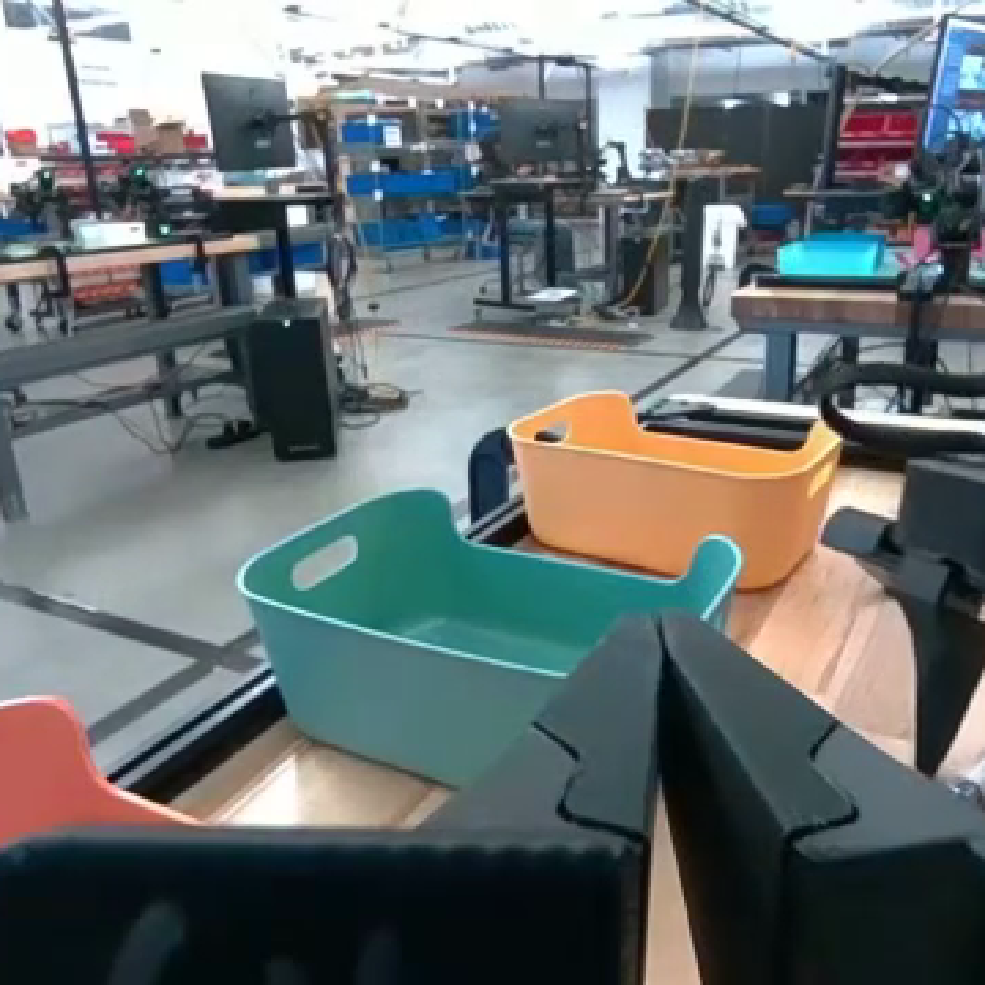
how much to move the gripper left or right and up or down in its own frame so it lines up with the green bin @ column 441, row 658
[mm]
left by 62 mm, down by 107 mm
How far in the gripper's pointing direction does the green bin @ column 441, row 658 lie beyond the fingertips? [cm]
18.5 cm
